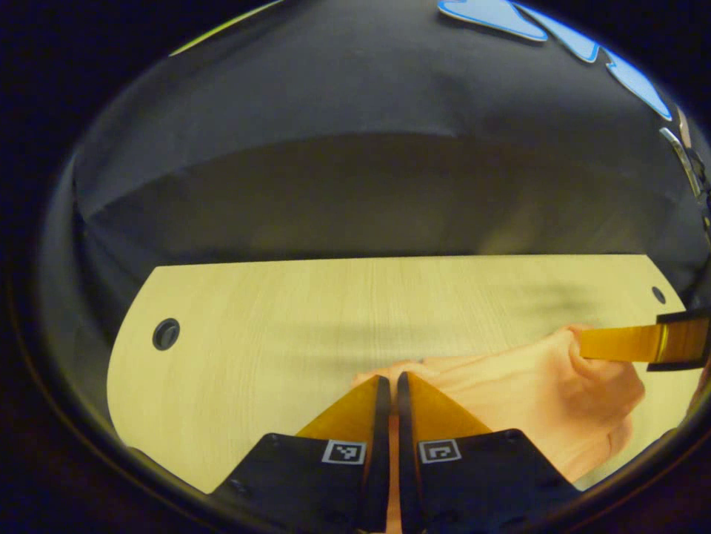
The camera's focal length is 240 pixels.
* **pixel (416,150) z-depth:** 230 mm
* **pixel (276,138) distance to camera:** 229 mm
* **depth to pixel (575,233):** 275 mm
* **pixel (418,406)-pixel (309,308) closer to camera:** pixel (418,406)
* **depth to pixel (251,219):** 310 mm
* **depth at pixel (358,371):** 229 mm
